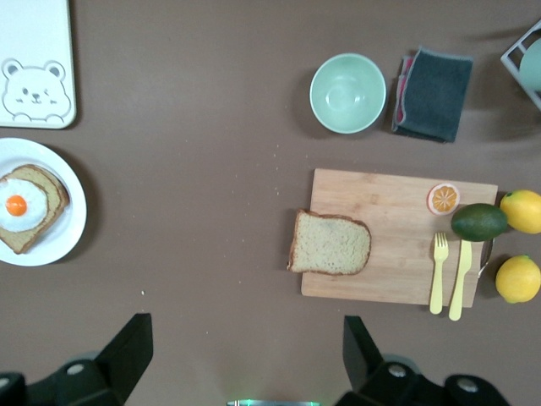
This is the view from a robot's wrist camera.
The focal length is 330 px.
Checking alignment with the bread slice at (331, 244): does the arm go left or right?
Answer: It's right for the bread slice at (331, 244).
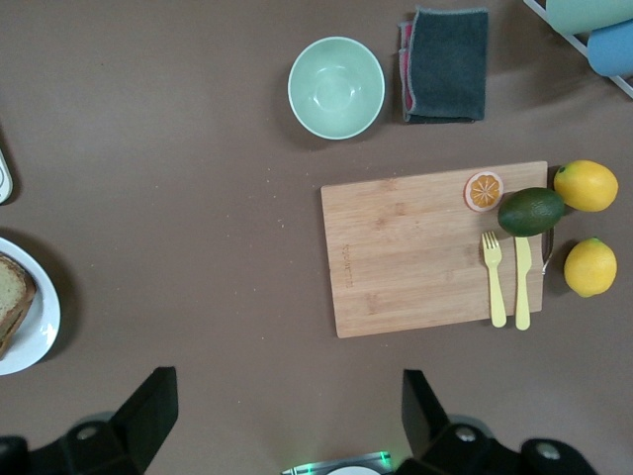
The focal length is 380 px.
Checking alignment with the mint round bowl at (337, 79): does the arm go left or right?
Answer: It's right for the mint round bowl at (337, 79).
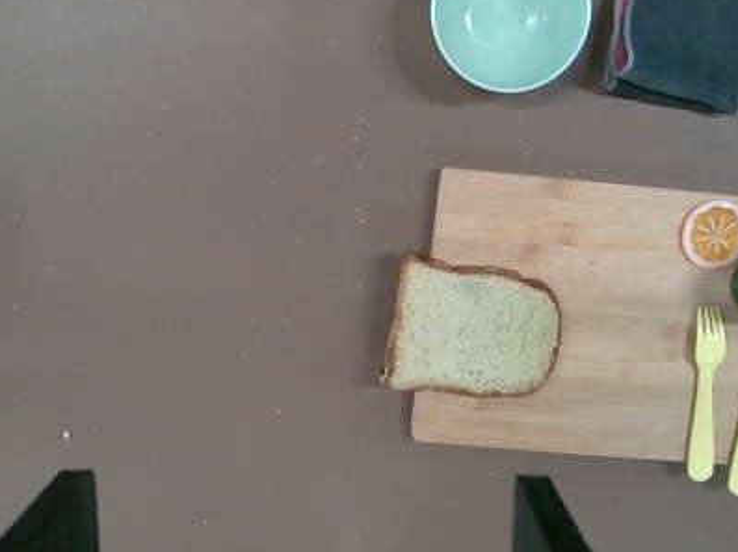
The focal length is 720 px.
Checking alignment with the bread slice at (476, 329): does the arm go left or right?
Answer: It's right for the bread slice at (476, 329).
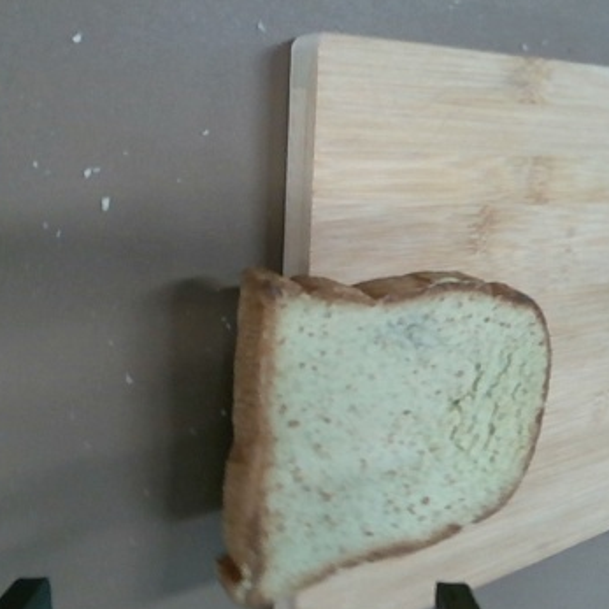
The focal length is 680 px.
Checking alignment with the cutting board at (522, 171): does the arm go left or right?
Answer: It's right for the cutting board at (522, 171).
